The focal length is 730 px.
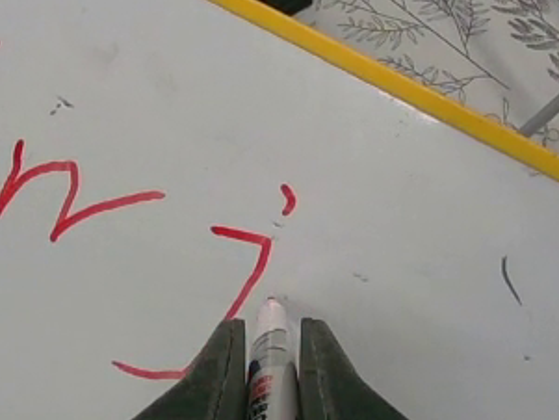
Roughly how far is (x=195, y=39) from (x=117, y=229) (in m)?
0.058

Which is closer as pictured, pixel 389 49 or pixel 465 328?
pixel 465 328

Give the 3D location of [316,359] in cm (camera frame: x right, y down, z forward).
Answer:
(0.6, 2.5, 12.2)

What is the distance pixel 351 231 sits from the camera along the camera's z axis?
0.194 meters

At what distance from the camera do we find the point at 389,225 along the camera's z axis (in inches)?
7.53

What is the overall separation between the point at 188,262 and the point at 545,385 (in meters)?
0.101

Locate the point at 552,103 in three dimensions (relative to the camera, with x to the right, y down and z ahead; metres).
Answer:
(0.118, -0.046, 0.316)

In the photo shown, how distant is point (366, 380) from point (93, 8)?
127 millimetres

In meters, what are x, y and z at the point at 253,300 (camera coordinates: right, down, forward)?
(-0.007, 0.025, 0.204)

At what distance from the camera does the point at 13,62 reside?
21.1cm

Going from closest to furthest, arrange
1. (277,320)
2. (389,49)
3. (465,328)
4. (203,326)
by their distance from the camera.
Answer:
(277,320)
(465,328)
(203,326)
(389,49)

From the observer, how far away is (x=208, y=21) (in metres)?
0.197

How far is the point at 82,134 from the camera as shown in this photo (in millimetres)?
209

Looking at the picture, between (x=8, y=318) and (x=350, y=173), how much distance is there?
0.377 ft

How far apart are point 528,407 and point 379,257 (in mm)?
55

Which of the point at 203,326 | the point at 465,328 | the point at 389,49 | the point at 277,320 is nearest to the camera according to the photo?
the point at 277,320

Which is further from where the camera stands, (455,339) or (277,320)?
(455,339)

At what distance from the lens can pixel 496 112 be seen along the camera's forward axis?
33.8 centimetres

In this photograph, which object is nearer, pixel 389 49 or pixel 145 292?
pixel 145 292

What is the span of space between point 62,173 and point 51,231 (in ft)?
0.058

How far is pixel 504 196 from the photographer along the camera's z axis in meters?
0.184

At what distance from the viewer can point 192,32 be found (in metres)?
0.199

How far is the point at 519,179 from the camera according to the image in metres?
0.182
